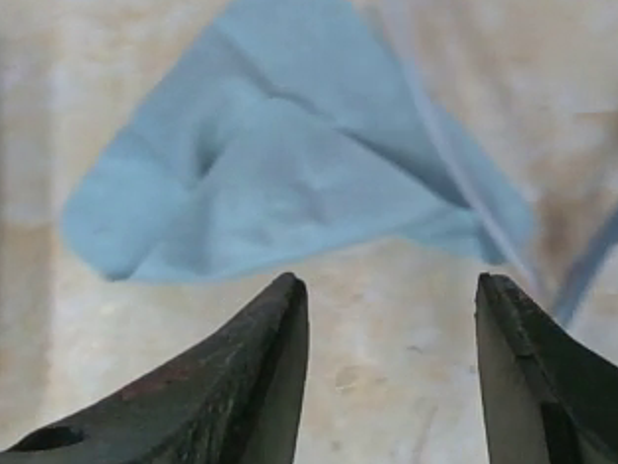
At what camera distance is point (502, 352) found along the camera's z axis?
0.110 m

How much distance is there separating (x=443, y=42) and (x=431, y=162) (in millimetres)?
43

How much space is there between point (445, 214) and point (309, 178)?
49mm

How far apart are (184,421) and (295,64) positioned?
0.686 ft

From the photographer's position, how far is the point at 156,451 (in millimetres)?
70

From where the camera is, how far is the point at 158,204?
0.941ft

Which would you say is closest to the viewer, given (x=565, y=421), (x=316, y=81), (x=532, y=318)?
(x=565, y=421)

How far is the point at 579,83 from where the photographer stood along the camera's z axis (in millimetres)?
251

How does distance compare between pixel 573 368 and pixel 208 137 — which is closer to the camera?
pixel 573 368

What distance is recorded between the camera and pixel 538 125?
0.255m

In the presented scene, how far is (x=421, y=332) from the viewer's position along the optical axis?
26.5 cm

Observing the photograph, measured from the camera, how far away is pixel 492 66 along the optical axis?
0.849 ft

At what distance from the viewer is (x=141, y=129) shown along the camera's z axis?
0.950 ft

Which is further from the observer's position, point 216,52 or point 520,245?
point 216,52

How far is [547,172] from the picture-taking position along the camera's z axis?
0.834ft

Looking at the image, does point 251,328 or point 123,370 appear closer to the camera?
point 251,328

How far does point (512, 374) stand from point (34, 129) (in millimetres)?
245

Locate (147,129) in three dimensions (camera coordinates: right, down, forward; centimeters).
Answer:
(-5.8, -3.8, 28.9)

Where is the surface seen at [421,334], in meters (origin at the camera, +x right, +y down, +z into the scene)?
(0.039, 0.035, 0.265)

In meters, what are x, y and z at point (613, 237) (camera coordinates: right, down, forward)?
(0.102, 0.002, 0.249)

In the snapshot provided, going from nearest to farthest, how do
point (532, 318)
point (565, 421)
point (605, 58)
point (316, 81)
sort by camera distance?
point (565, 421) < point (532, 318) < point (605, 58) < point (316, 81)

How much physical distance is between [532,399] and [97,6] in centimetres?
25.5

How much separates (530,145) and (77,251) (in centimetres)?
16.8
